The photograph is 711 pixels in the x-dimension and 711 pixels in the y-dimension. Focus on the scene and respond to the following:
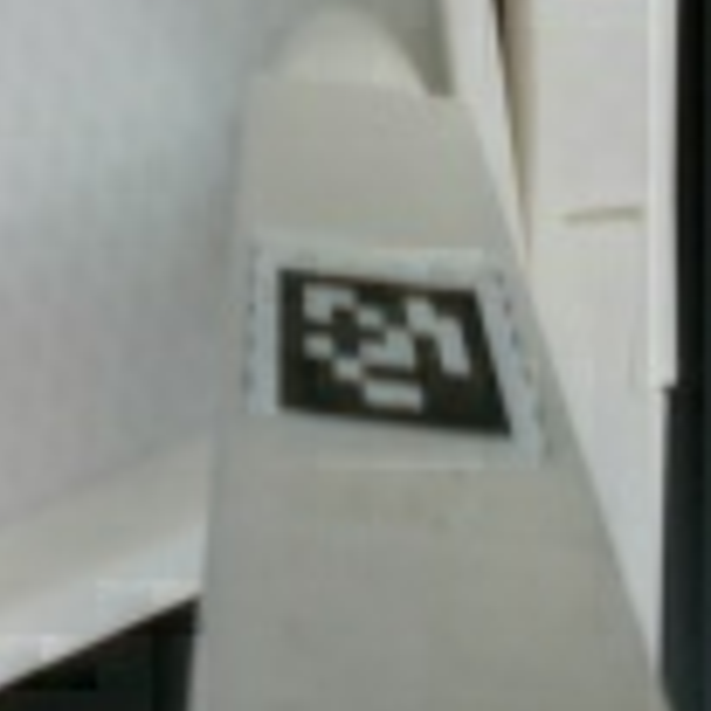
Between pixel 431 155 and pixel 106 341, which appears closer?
pixel 431 155

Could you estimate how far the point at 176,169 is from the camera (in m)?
0.186

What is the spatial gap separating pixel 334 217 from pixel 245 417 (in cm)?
3.1

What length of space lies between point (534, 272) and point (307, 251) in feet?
0.197

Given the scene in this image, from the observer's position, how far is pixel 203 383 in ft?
0.633

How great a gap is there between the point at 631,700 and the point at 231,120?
122mm

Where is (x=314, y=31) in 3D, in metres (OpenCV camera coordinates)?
(-0.006, -0.028, 0.168)

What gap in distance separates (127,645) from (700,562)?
0.106 m

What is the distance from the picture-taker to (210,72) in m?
0.183

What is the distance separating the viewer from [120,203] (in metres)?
0.187

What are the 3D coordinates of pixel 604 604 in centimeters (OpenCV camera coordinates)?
(1.8, 1.0, 8.1)

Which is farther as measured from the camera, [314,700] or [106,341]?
[106,341]

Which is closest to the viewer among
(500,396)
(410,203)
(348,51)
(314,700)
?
(314,700)

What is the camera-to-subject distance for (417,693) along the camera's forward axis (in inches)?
2.86

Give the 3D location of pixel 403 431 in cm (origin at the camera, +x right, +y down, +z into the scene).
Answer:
(0.4, 0.4, 9.3)

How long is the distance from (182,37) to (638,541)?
87 millimetres

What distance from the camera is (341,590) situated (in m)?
0.079

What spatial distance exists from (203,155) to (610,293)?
0.069 m

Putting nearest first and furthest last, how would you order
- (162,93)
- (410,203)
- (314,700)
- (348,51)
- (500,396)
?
(314,700)
(500,396)
(410,203)
(348,51)
(162,93)

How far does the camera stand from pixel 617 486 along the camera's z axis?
170 millimetres

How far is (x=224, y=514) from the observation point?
0.083 meters

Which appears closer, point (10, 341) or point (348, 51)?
point (348, 51)

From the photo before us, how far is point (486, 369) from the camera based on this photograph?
0.101m
